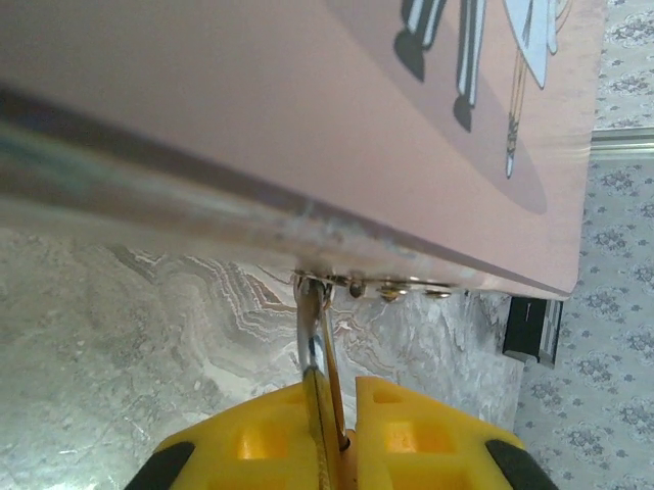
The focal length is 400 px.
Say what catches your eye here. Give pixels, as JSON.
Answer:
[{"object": "hasp", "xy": [393, 289]}, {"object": "thin shackle", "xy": [312, 337]}]

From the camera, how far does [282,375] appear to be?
16.2 centimetres

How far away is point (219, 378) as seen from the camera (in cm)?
13.6

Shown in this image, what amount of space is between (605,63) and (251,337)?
27.78 inches

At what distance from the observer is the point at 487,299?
1.367ft

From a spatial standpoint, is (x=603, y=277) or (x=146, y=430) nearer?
(x=146, y=430)

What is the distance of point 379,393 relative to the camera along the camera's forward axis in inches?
3.09

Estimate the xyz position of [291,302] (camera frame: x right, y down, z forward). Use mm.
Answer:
(-16, 23, 163)

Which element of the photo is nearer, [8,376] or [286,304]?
[8,376]

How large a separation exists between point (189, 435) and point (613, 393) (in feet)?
2.556

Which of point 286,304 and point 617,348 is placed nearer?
point 286,304

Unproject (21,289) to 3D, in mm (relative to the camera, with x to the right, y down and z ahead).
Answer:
(-69, 10, 88)

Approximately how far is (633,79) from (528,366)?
500mm

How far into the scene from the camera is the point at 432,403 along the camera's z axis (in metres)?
0.073

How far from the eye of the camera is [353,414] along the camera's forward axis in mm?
70

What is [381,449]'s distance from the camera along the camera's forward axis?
0.060 metres

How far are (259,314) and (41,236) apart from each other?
0.248 feet

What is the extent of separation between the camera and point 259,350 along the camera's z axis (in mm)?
150
